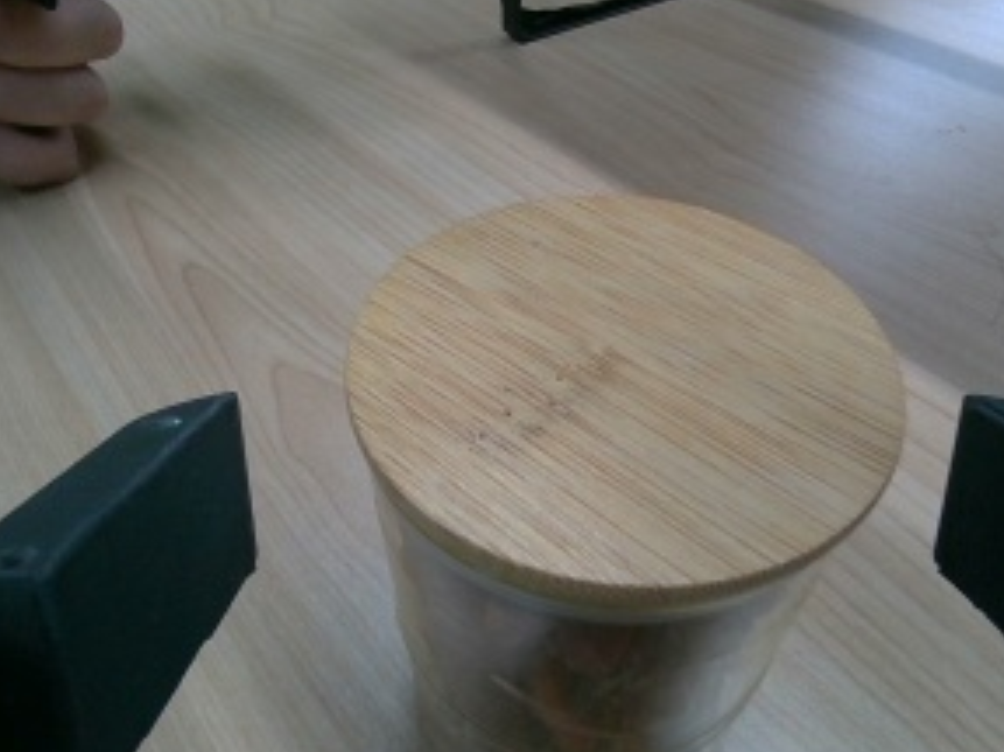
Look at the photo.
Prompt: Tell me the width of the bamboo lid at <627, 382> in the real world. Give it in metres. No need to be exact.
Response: 0.07 m

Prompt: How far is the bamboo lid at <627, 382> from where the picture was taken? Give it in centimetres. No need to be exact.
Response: 10 cm

